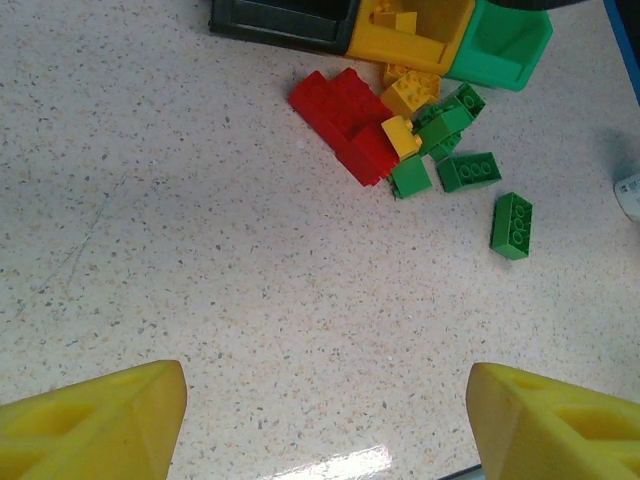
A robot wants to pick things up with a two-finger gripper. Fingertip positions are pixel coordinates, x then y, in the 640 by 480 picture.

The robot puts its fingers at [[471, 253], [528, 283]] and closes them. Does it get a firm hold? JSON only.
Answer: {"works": false, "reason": "misses"}

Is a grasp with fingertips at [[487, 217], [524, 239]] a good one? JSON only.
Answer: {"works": true}

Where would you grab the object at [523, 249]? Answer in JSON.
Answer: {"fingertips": [[479, 208], [532, 239]]}

